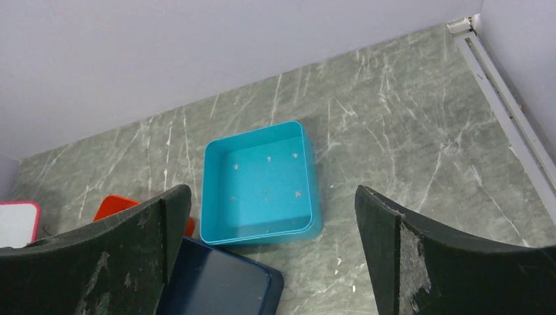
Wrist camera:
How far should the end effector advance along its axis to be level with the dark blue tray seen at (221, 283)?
It's 55 millimeters.

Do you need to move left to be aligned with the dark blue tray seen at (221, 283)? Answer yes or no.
yes

